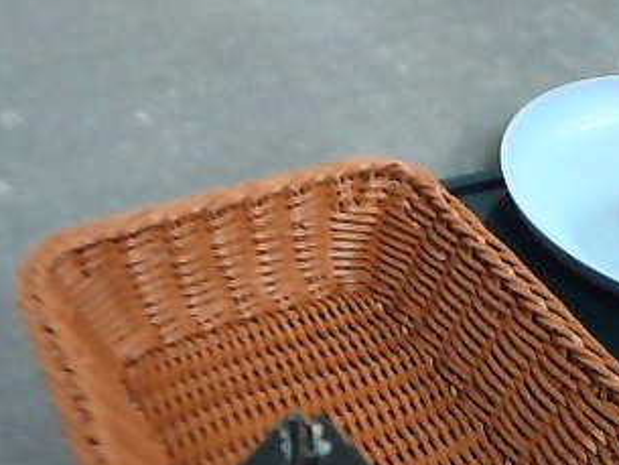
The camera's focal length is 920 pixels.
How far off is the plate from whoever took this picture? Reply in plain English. The camera is 543 mm from the plate.
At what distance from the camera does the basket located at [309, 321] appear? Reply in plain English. Approximately 425 mm.
